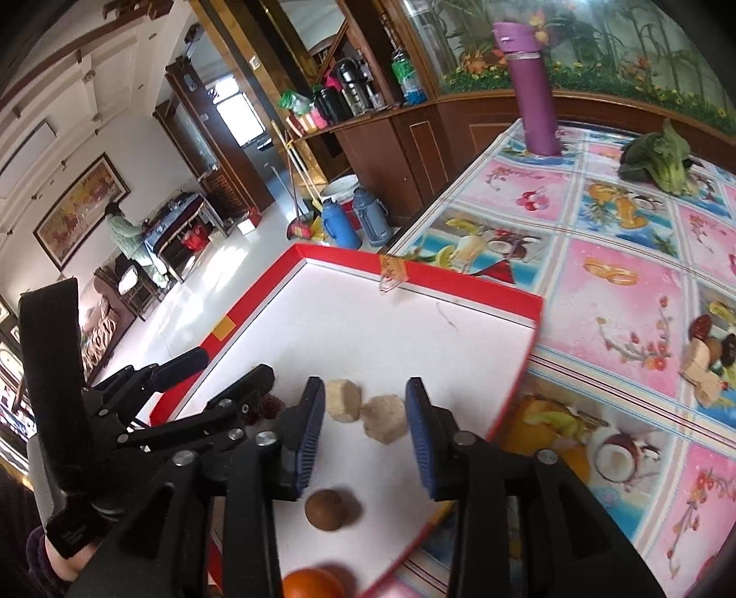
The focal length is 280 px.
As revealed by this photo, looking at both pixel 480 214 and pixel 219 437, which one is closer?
pixel 219 437

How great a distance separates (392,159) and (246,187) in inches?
95.89

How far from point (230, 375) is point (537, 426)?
258 millimetres

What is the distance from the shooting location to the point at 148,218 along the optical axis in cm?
326.5

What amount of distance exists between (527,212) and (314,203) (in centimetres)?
200.7

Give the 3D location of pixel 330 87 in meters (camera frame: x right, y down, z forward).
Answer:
(-0.193, -1.238, 1.200)

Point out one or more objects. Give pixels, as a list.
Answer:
- table [611,258]

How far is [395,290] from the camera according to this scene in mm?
236

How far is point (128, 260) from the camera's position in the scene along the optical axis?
251.3cm

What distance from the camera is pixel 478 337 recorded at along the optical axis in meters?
0.177

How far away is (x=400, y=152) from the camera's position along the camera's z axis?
125.1 cm

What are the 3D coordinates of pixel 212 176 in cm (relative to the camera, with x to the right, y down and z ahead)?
(-212.5, -186.8, 321.4)

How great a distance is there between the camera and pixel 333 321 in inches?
9.44

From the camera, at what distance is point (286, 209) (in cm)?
288.1

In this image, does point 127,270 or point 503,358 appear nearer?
point 503,358

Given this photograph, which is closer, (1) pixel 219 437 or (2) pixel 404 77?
(1) pixel 219 437

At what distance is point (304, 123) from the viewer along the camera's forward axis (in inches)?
58.85

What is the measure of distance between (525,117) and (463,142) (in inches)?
39.98
